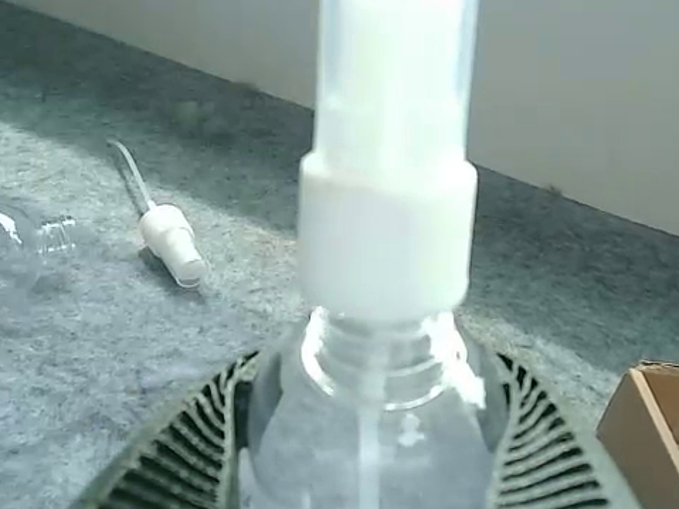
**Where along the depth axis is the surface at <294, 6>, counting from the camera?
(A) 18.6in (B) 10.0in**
A

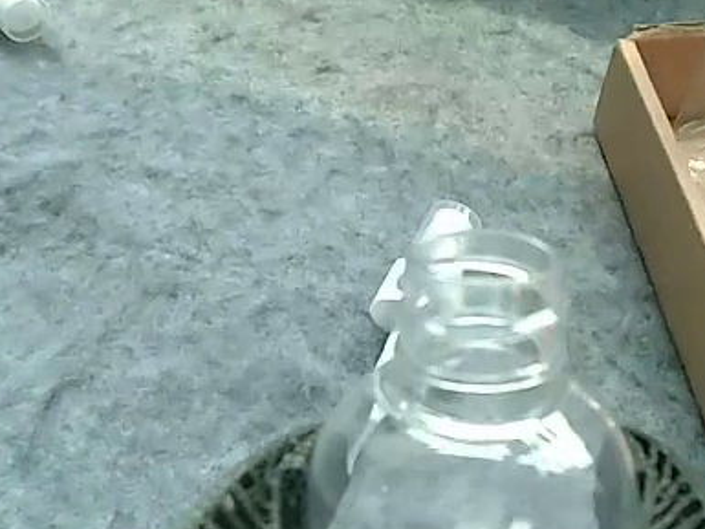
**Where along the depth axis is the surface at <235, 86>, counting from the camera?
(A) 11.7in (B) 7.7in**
A

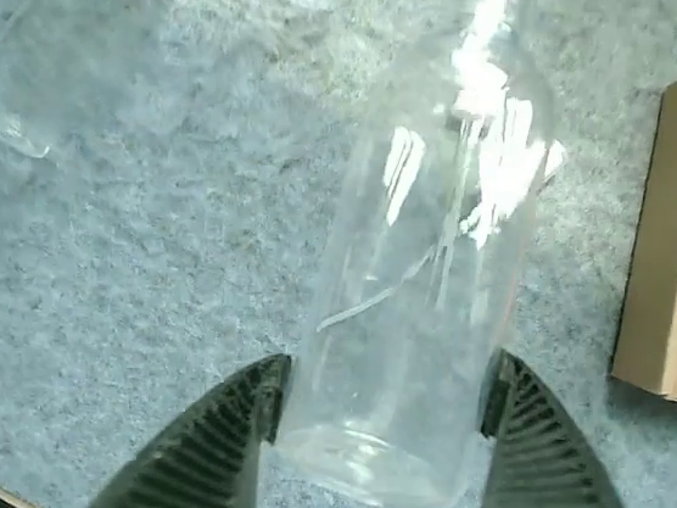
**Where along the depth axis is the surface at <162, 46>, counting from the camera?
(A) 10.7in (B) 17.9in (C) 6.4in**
A

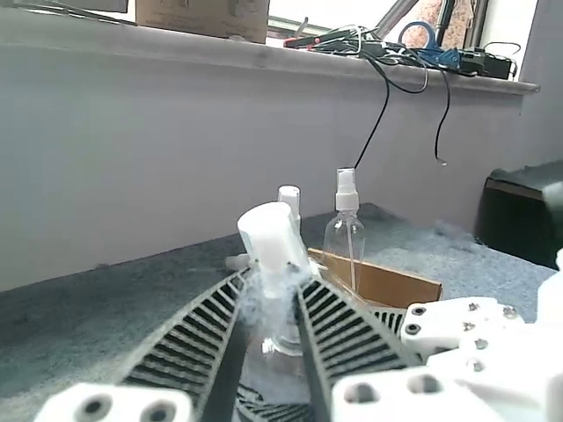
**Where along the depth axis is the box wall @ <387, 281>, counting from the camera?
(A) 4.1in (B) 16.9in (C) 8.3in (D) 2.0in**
B

